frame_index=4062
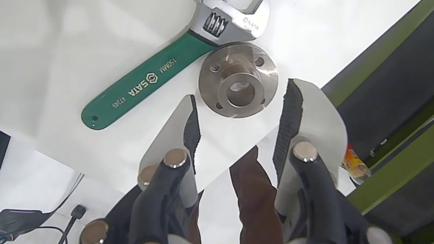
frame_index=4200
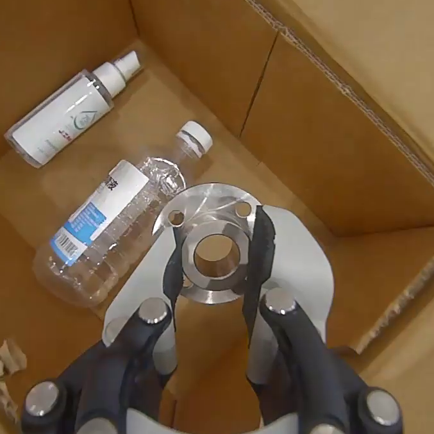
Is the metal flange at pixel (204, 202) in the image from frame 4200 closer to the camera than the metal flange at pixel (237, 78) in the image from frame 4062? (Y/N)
Y
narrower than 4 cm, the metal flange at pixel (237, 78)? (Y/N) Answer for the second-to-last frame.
N
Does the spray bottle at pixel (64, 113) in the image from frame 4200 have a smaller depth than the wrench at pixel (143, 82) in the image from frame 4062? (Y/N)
N
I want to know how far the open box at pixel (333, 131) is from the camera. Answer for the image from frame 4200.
about 17.8 cm
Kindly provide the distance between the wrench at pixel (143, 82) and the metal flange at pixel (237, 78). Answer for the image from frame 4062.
about 6.4 cm
